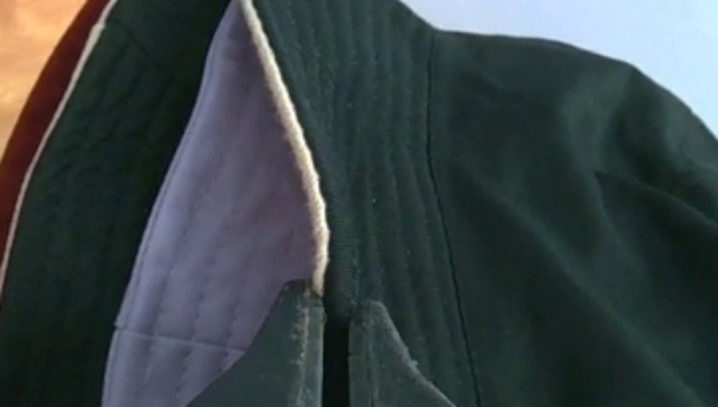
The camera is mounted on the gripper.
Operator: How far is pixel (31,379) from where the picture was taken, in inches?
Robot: Around 6.0 inches.
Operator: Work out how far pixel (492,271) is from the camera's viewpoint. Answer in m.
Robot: The camera is 0.204 metres from pixel (492,271).
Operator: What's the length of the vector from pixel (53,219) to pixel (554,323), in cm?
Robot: That's roughly 11.3 centimetres.
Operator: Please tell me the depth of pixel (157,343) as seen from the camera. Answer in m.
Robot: Roughly 0.154 metres.
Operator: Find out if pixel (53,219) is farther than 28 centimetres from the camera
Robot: No
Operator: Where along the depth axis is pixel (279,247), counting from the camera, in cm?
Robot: Roughly 16.2 centimetres from the viewpoint.
